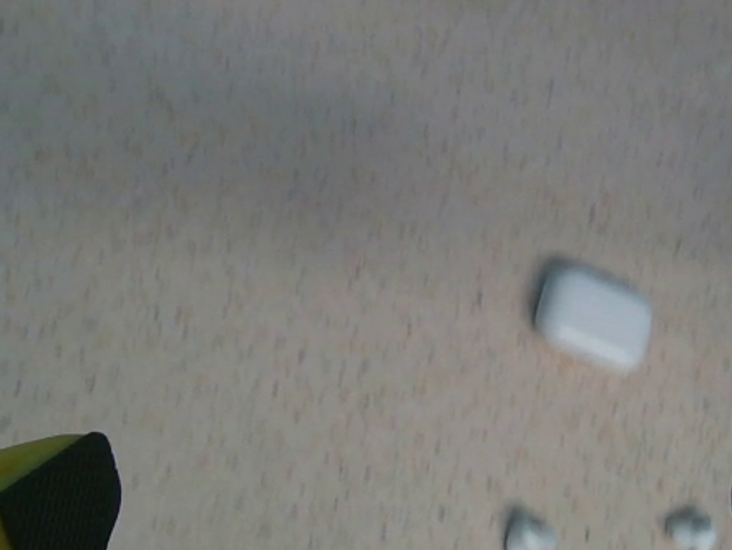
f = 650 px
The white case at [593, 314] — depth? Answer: 31.8 centimetres.
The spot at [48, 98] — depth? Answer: 32.5 centimetres.
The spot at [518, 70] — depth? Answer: 37.3 centimetres.
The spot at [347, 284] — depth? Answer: 32.4 centimetres.
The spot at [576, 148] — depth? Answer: 36.5 centimetres.
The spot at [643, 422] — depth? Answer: 32.8 centimetres.
